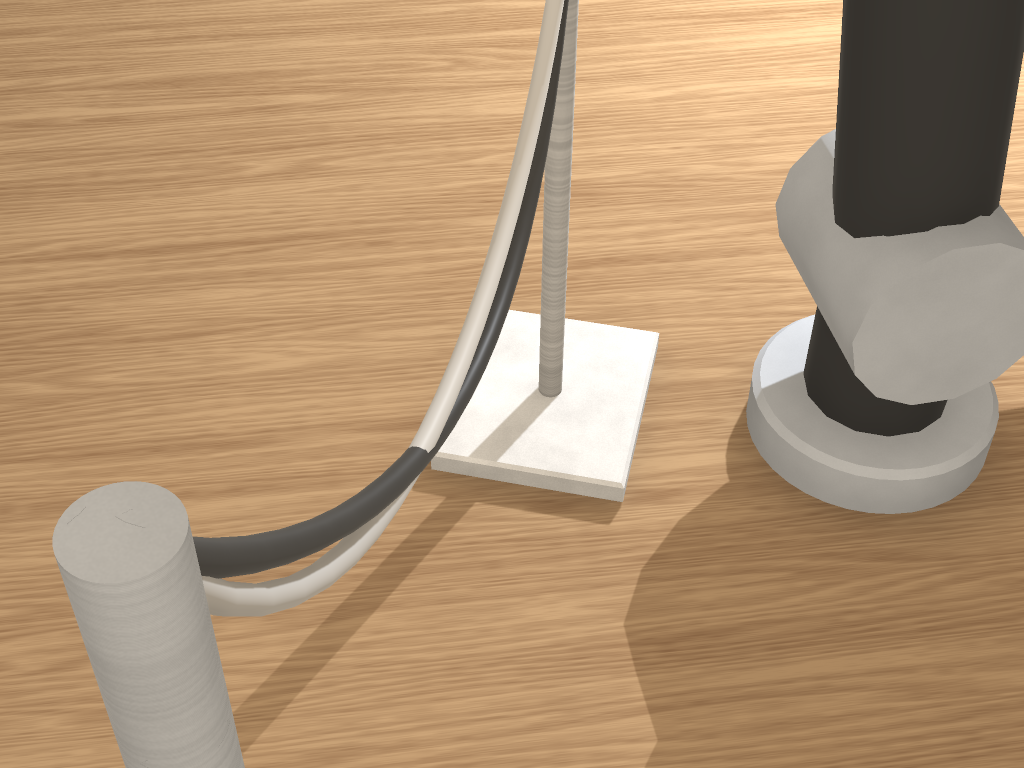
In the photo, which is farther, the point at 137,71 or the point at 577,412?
the point at 137,71

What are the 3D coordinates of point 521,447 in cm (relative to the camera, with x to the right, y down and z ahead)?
(0.5, 3.5, 79.8)

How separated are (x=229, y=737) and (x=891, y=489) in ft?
1.738

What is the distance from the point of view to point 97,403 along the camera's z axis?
0.841m

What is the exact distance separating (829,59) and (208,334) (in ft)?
1.764

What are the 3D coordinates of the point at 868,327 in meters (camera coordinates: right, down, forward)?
(0.170, -0.027, 0.691)

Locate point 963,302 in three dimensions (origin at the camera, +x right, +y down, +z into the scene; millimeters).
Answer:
(216, -39, 692)

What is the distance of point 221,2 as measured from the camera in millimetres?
1174

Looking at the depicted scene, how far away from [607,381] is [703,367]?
68 millimetres

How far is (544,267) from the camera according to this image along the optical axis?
30.06 inches

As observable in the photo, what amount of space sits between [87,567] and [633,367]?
60.8 centimetres

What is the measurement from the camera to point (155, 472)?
803 millimetres

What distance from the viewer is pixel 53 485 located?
79.5cm

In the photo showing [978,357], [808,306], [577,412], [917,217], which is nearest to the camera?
[917,217]

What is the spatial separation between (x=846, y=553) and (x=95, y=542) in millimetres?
567

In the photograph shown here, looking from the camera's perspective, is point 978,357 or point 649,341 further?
point 649,341

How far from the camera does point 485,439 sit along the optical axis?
2.631ft

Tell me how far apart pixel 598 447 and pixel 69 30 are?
2.005 feet

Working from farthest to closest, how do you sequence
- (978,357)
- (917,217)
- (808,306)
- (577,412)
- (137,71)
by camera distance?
1. (137,71)
2. (808,306)
3. (577,412)
4. (978,357)
5. (917,217)

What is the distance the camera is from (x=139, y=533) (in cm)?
26.2

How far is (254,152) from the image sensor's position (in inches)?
40.29

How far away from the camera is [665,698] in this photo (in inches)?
27.52
